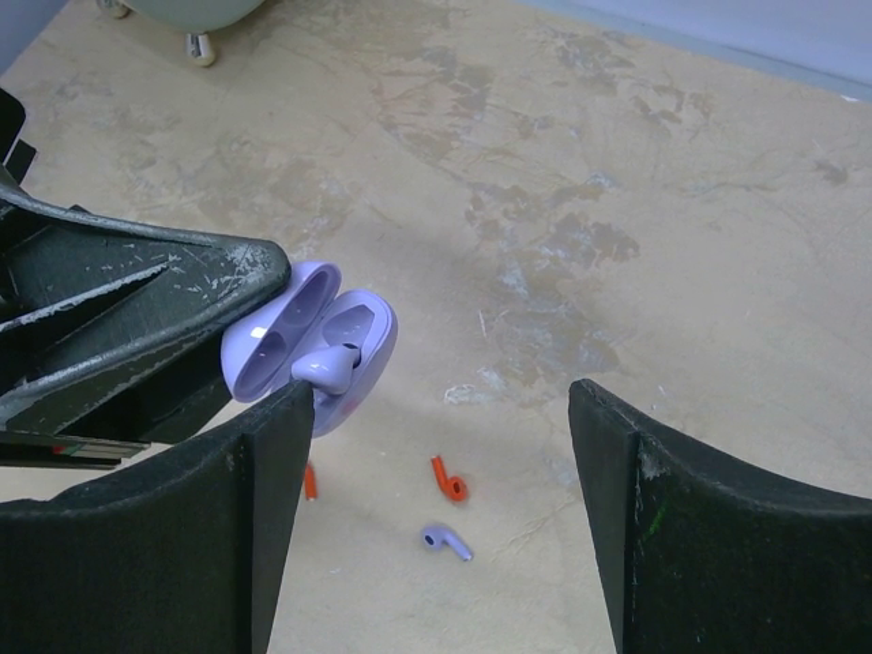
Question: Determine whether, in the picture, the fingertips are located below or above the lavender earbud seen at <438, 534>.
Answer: In the picture, the fingertips are above the lavender earbud seen at <438, 534>.

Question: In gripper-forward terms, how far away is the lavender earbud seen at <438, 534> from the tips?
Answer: Close to 2.7 cm.

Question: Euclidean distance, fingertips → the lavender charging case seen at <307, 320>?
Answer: 4.6 cm.

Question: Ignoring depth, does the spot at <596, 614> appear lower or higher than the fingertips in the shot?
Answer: The spot at <596, 614> is lower in the shot.

